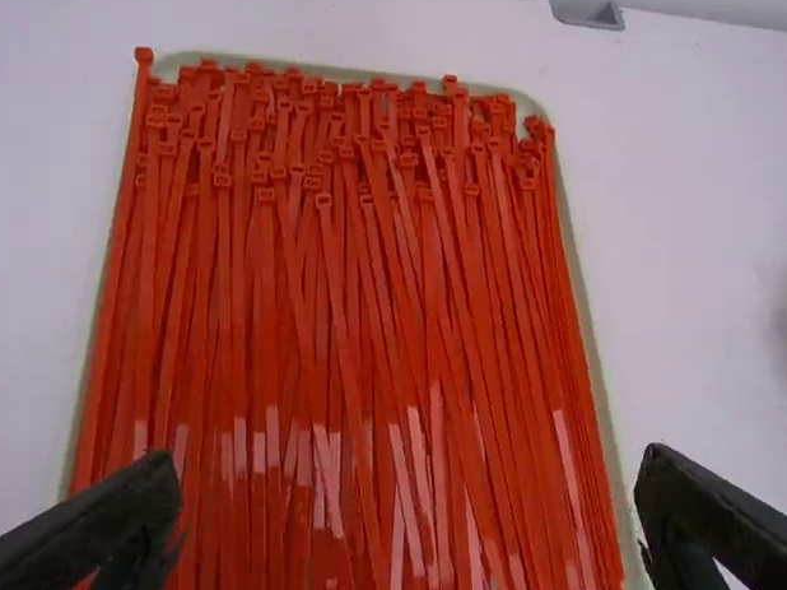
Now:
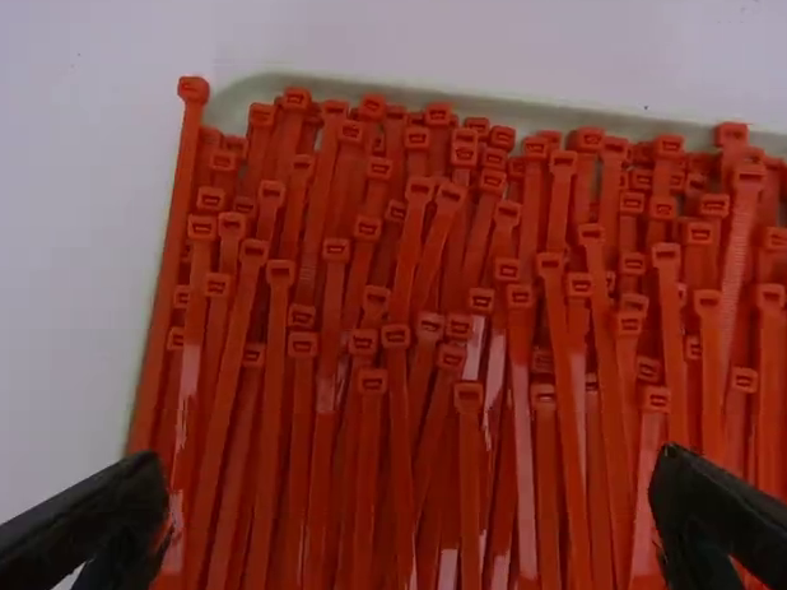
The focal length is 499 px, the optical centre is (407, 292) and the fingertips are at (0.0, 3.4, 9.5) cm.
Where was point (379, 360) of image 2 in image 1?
[269, 189]
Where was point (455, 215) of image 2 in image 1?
[306, 119]
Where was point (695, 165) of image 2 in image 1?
[434, 97]
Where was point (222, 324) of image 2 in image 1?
[170, 171]
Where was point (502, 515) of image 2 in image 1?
[351, 259]
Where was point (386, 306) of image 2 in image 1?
[271, 161]
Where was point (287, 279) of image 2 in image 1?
[210, 148]
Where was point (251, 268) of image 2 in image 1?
[187, 144]
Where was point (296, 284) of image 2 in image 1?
[216, 152]
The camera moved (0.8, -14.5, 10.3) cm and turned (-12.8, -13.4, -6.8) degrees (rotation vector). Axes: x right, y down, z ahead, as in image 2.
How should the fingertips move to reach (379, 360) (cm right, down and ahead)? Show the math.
In image 1: (269, 189)
Lens distortion: small
With the camera's turn undone = (269, 189) rotated by (12.8, 13.4, 6.8) degrees = (404, 61)
Shift in y = 61 - 360 = -299 px
Pixels from centre = 61 - 292 = -231 px
Depth = (focal length · move down - pixels from centre · move ahead) / shift = (499 · (-14.5) - (-231) · 10.3) / (-299) = (-7235.5 - (-2379.3)) / (-299) = -4856.2 / (-299) = 16.2 cm
Right of the camera = (x - centre x) · depth / focal length = (379 - 407) · 16.2 / 499 = -0.9 cm
Down from the camera = (y - centre y) · depth / focal length = (360 - 292) · 16.2 / 499 = 2.2 cm
From the fingertips = (right, down, depth) - fingertips = (-0.9, 2.2, 16.2) - (0.0, 3.4, 9.5) = (-0.9, -1.2, 6.7) cm
If I closed now, would that point be between the fingertips? no
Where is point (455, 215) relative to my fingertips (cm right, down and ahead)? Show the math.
In image 1: (306, 119)
Lens distortion: small
With the camera's turn undone = (306, 119) rotated by (12.8, 13.4, 6.8) degrees = (450, -20)
Shift in y = -20 - 215 = -235 px
Pixels from centre = -20 - 292 = -312 px
Depth = (focal length · move down - pixels from centre · move ahead) / shift = (499 · (-14.5) - (-312) · 10.3) / (-235) = (-7235.5 - (-3213.6)) / (-235) = -4021.9 / (-235) = 17.1 cm
Right of the camera = (x - centre x) · depth / focal length = (455 - 407) · 17.1 / 499 = 1.6 cm
Down from the camera = (y - centre y) · depth / focal length = (215 - 292) · 17.1 / 499 = -2.6 cm
From the fingertips = (right, down, depth) - fingertips = (1.6, -2.6, 17.1) - (0.0, 3.4, 9.5) = (1.6, -6.0, 7.6) cm
If I closed now, would that point be between the fingertips? no
